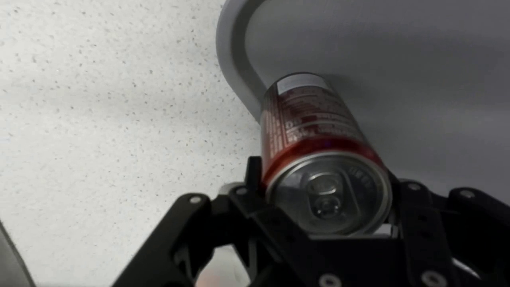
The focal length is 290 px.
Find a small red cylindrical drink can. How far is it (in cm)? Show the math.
Position in the image: (326, 181)
Edge pixels: (265, 195), (361, 132)
Span in pixels = √((361 − 265)² + (195 − 132)²) = 115 px
Real span ≈ 5.3 cm
Depth = focal length × real span / span in pixels = 290 × 5.3 / 115 = 13.4 cm
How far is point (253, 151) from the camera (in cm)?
28.5
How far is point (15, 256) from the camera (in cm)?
38.1
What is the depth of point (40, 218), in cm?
34.4
